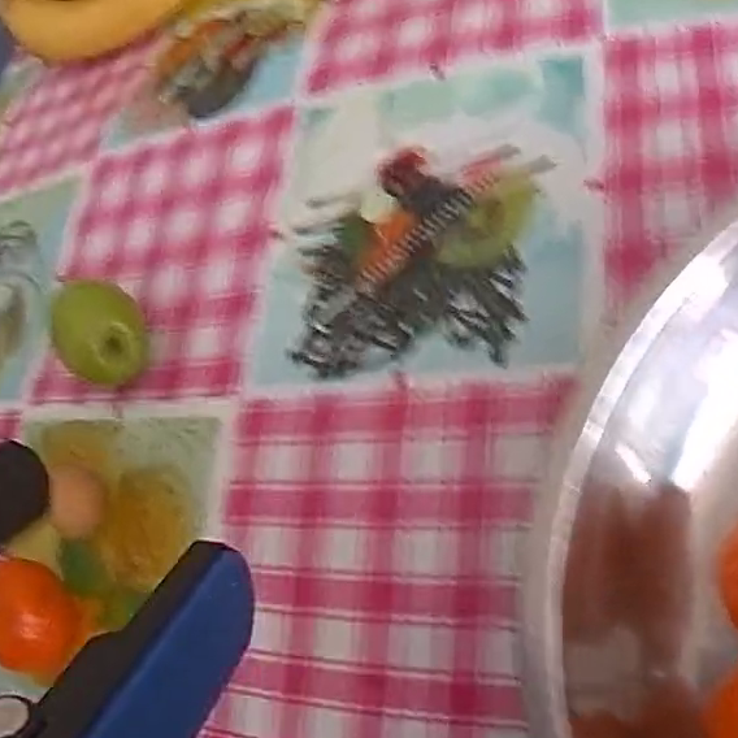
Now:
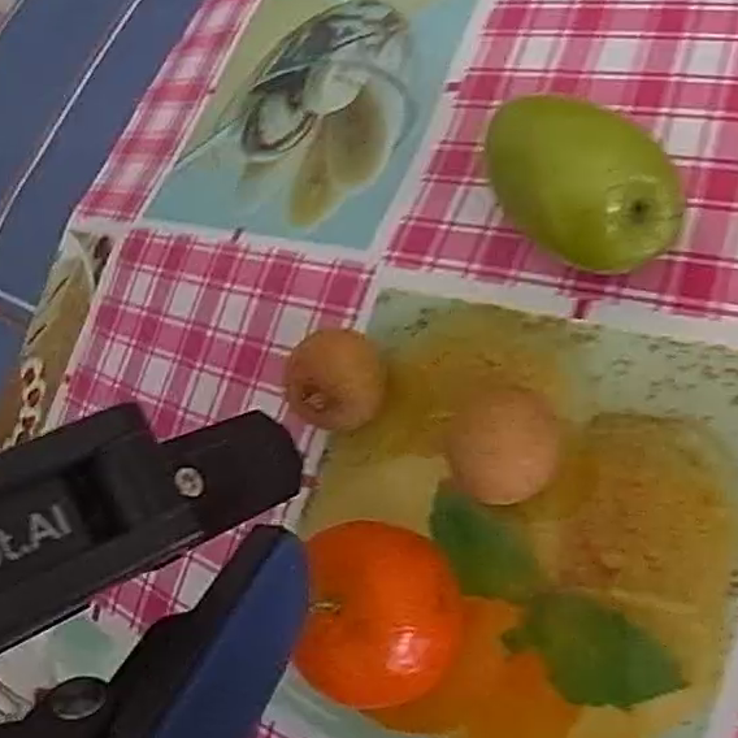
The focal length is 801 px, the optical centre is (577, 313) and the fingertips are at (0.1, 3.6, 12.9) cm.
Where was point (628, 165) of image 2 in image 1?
[102, 316]
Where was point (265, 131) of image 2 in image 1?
out of view
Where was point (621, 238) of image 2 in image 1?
[108, 363]
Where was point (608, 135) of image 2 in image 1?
[92, 303]
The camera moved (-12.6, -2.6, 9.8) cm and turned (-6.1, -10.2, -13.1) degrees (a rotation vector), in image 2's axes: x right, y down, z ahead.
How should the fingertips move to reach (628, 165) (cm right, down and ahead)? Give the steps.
Same point in image 1: (102, 316)
Lens distortion: too large to triangulate
Depth: about 16.9 cm
Right of the camera = (x - centre x) * depth / focal length = (628 - 577) * 16.9 / 801 = 1.1 cm
Down from the camera = (y - centre y) * depth / focal length = (165 - 313) * 16.9 / 801 = -3.1 cm
Offset = (right, down, depth) - fingertips = (1.1, -3.1, 16.9) - (0.1, 3.6, 12.9) = (1.0, -6.7, 4.0) cm
Between the fingers? no
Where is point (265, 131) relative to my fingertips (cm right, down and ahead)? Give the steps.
Same point in image 1: out of view, so can't triangulate
Depth: about 26.4 cm
Right of the camera: about -11.1 cm
Down from the camera: about -6.5 cm
Offset = (right, down, depth) - fingertips = (-11.1, -6.5, 26.4) - (0.1, 3.6, 12.9) = (-11.2, -10.1, 13.5) cm
Between the fingers? no
